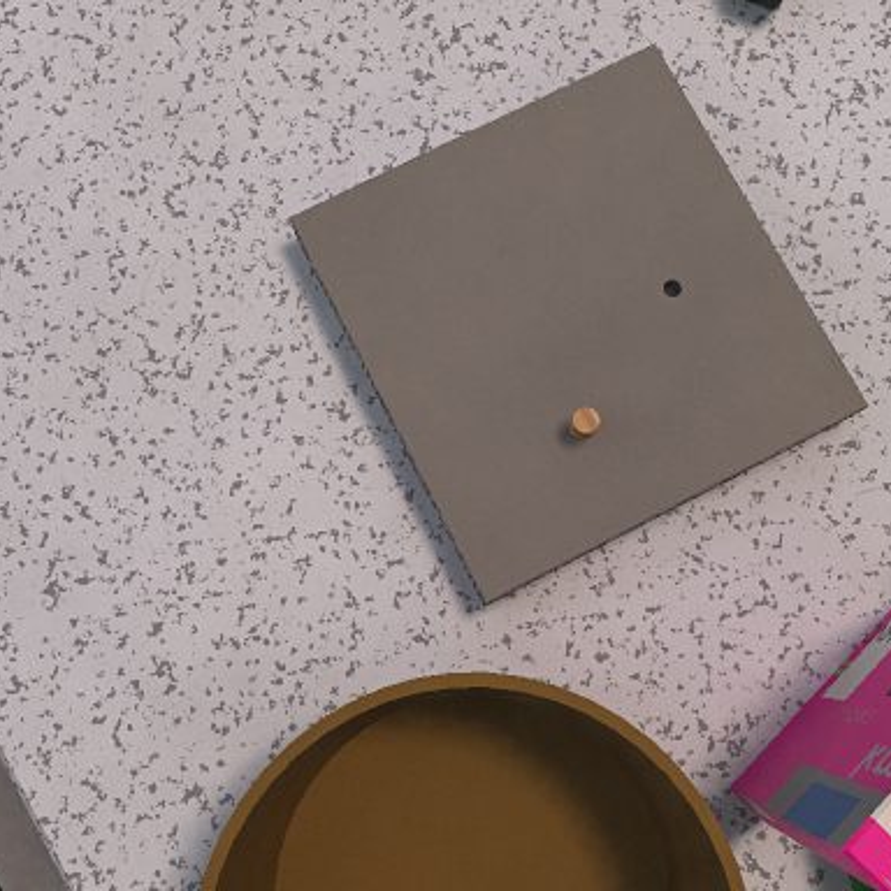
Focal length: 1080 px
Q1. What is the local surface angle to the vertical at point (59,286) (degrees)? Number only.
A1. 90

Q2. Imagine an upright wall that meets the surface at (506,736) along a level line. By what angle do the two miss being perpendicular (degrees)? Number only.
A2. 0

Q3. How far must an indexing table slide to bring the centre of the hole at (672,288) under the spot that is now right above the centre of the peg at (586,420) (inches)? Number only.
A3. 1.6

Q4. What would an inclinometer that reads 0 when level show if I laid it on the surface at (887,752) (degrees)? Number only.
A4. 90

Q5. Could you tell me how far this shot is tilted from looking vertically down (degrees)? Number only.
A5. 10

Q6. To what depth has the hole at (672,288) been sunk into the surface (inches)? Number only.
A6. 0.2

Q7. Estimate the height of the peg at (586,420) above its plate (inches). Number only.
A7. 0.3

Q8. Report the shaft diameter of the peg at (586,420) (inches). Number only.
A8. 0.2

